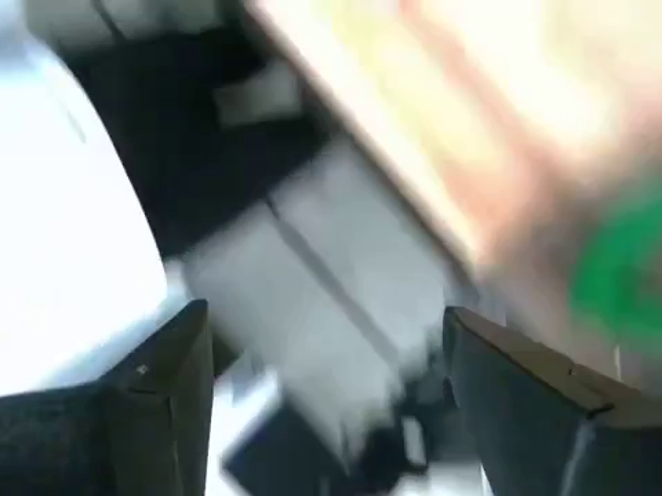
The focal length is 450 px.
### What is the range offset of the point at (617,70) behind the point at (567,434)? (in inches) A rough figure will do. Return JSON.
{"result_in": 5}

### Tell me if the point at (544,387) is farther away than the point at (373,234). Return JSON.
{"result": false}

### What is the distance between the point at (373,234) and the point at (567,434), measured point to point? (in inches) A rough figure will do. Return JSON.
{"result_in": 53}

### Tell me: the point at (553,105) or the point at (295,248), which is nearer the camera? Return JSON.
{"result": "point at (553,105)"}

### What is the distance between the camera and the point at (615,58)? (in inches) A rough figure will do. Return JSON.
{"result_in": 8}

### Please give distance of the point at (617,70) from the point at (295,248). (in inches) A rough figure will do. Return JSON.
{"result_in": 58}

